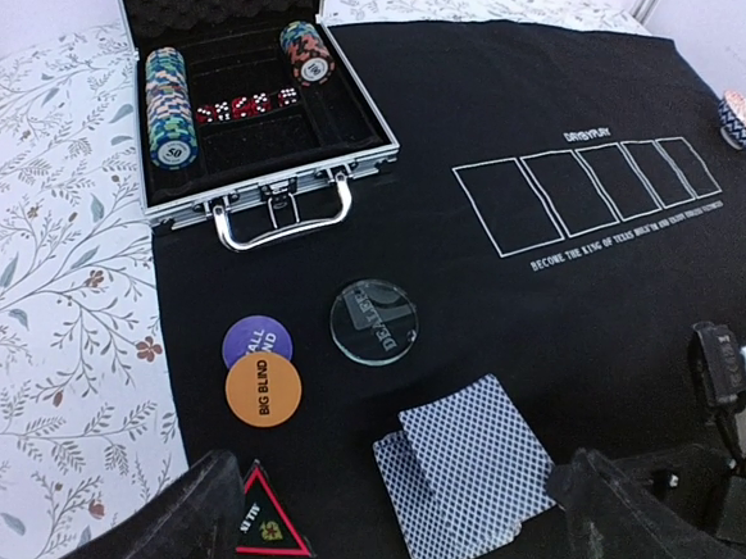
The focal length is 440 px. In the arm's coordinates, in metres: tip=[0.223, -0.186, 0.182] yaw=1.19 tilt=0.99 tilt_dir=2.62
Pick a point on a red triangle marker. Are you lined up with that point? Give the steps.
Red triangle marker: at (268, 531)
Spot straight below the gripper: (346, 485)
Error right in the image ≈ -0.047 m
Error up in the image ≈ -0.032 m
Image right, in the arm's axes = (cos(yaw), sin(yaw)) = (cos(1.19), sin(1.19)) = (0.372, 0.928)
Image up, in the arm's axes = (-sin(yaw), cos(yaw)) = (-0.928, 0.372)
Move = error right * image right + error up * image up = -0.047 * (0.372, 0.928) + (-0.032) * (-0.928, 0.372) = (0.012, -0.056) m
Target = tip + move = (0.223, -0.186) + (0.012, -0.056) = (0.235, -0.242) m
Distance to move = sqrt(0.012^2 + (-0.056)^2) = 0.057 m
Lined up (within 0.02 m)? 0.057 >= 0.02, so no
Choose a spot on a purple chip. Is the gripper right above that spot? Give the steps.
Purple chip: at (256, 333)
Spot straight below the gripper: (346, 485)
Error right in the image ≈ -0.064 m
Error up in the image ≈ 0.094 m
Image right, in the arm's axes = (cos(yaw), sin(yaw)) = (cos(1.19), sin(1.19)) = (0.372, 0.928)
Image up, in the arm's axes = (-sin(yaw), cos(yaw)) = (-0.928, 0.372)
Move = error right * image right + error up * image up = -0.064 * (0.372, 0.928) + 0.094 * (-0.928, 0.372) = (-0.111, -0.024) m
Target = tip + move = (0.223, -0.186) + (-0.111, -0.024) = (0.112, -0.210) m
Distance to move = sqrt((-0.111)^2 + (-0.024)^2) = 0.114 m
Lined up (within 0.02 m)? 0.114 >= 0.02, so no
